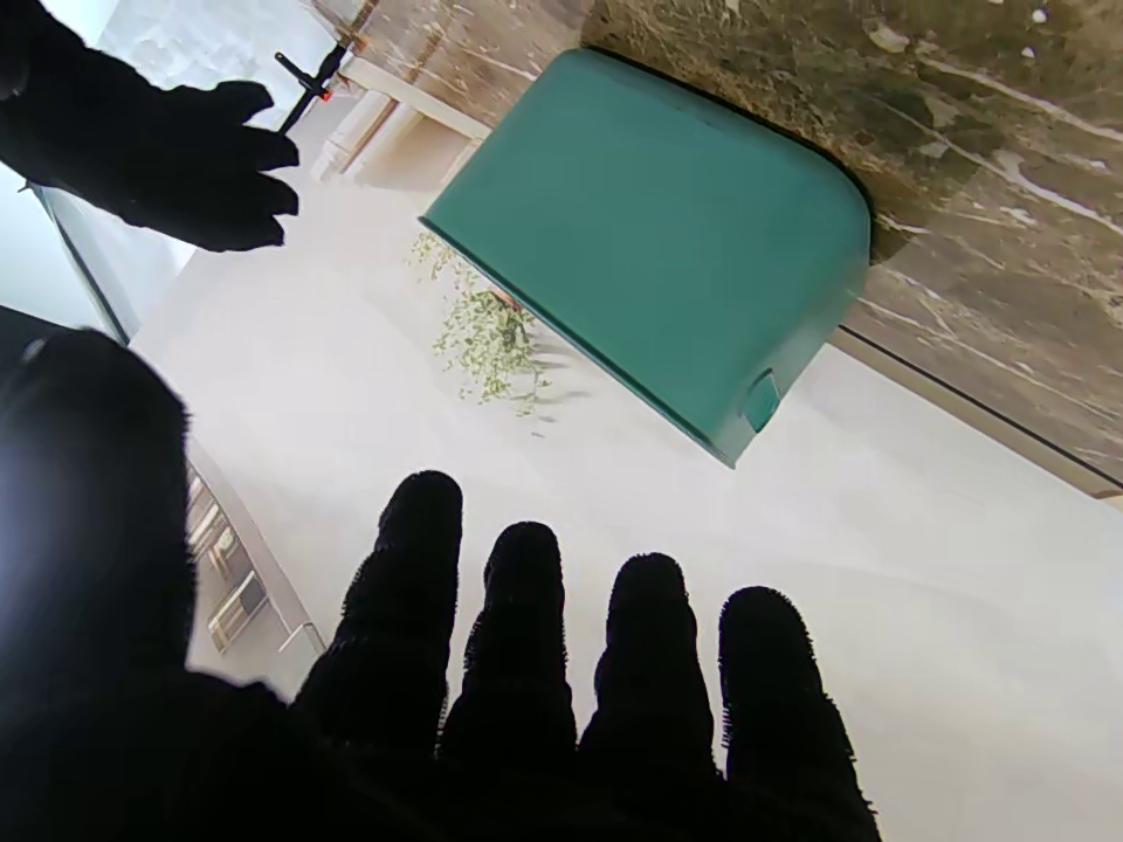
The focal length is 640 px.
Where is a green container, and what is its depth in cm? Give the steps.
Pixel: (652, 218)
Edges: (576, 344), (751, 120)
Size in pixels = sqrt((751 - 576)^2 + (344 - 120)^2) = 284 px
True size: about 14.3 cm
Distance from the camera = focal length * true size / size in pixels = 640 * 14.3 / 284 = 32.2 cm
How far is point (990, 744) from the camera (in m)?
0.465
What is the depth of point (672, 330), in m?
0.323
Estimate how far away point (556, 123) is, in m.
0.376
